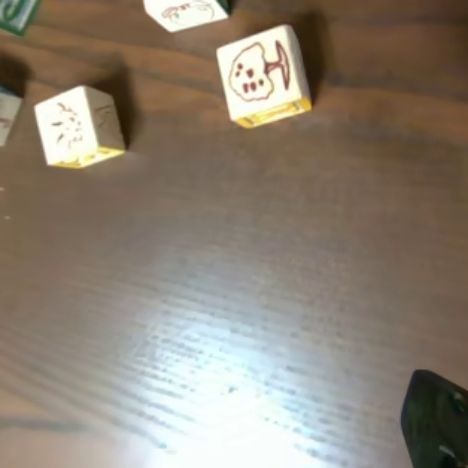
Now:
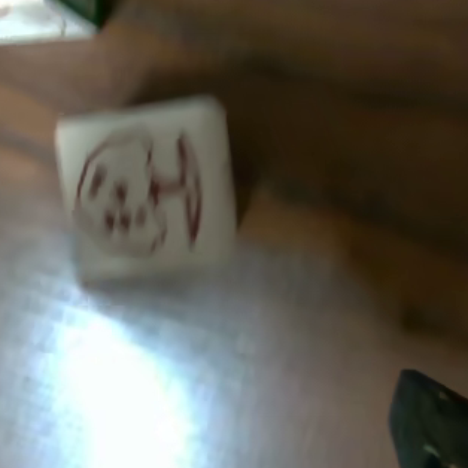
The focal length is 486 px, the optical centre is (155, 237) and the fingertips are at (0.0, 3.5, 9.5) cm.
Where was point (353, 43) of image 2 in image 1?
out of view
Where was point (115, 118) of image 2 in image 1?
[244, 39]
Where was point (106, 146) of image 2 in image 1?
[242, 52]
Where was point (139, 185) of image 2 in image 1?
[259, 67]
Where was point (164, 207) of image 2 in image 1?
[272, 74]
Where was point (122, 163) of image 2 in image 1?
[250, 58]
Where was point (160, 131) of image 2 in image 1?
[266, 41]
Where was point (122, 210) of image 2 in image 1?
[251, 80]
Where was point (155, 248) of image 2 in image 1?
[270, 93]
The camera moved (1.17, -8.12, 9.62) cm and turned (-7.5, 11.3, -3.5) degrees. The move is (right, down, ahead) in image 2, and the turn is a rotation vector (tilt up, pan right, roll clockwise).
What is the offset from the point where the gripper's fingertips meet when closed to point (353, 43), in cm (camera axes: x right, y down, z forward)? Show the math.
Match in image 1: out of view, so can't triangulate
Estimated depth ≈ 10.4 cm
Right of the camera = (x − centre x) × depth ÷ focal length = (353 − 155) × 10.4 ÷ 486 = 4.2 cm
Down from the camera = (y − centre y) × depth ÷ focal length = (43 − 237) × 10.4 ÷ 486 = -4.2 cm
Offset = (right, down, depth) − fingertips = (4.2, -4.2, 10.4) − (0.0, 3.5, 9.5) = (4.2, -7.7, 0.9) cm
Would the fingertips close on that exact spot? no
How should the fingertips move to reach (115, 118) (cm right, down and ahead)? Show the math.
Match in image 1: (244, 39)
Lens distortion: small
Corrected for the turn = (244, 39) rotated by (7.5, -11.3, 3.5) degrees = (164, -32)
Parallax in y = -32 − 118 = -150 px
Pixels from centre = -32 − 237 = -269 px
Depth = (focal length × move down − pixels from centre × move ahead) ÷ parallax = (486 × (-8.12) − (-269) × 9.62) ÷ (-150) = (-3946.32 − (-2587.78)) ÷ (-150) = -1358.54 ÷ (-150) = 9.1 cm
Right of the camera = (x − centre x) × depth ÷ focal length = (115 − 155) × 9.1 ÷ 486 = -0.7 cm
Down from the camera = (y − centre y) × depth ÷ focal length = (118 − 237) × 9.1 ÷ 486 = -2.2 cm
Offset = (right, down, depth) − fingertips = (-0.7, -2.2, 9.1) − (0.0, 3.5, 9.5) = (-0.7, -5.7, -0.4) cm
Would the fingertips close on that exact spot? no
